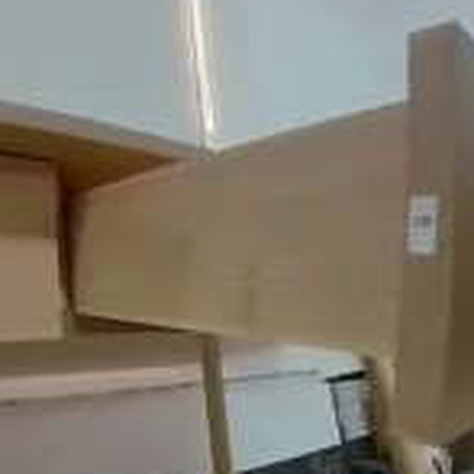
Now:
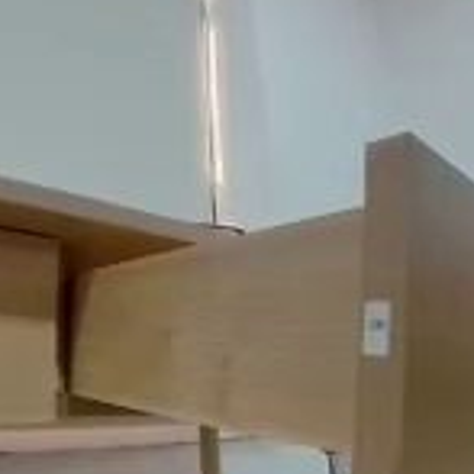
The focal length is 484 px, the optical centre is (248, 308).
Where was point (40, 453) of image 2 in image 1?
[46, 400]
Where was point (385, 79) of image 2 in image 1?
[372, 17]
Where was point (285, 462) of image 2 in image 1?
[288, 399]
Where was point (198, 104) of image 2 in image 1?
[182, 50]
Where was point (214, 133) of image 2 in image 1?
[200, 78]
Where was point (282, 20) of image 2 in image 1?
out of view
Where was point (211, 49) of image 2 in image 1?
out of view
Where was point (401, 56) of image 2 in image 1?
out of view
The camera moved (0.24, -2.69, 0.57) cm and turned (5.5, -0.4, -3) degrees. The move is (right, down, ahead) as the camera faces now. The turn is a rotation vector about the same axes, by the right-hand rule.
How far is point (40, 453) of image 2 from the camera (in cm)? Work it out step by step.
Same point in image 1: (46, 400)
Lens distortion: too large to triangulate
Depth by eye ≈ 69.3 cm
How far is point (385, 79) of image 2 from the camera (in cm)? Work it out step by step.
Same point in image 1: (372, 17)
Lens distortion: too large to triangulate
Depth by eye ≈ 208.3 cm
